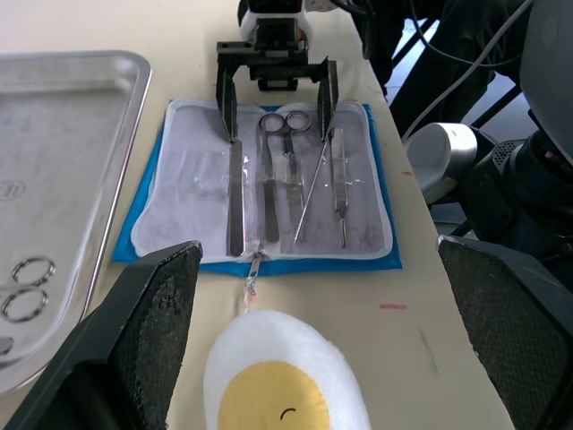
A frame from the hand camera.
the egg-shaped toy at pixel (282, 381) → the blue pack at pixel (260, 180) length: 149 mm
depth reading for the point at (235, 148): 278 mm
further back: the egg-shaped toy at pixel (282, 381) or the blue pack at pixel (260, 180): the blue pack
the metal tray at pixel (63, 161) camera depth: 288 mm
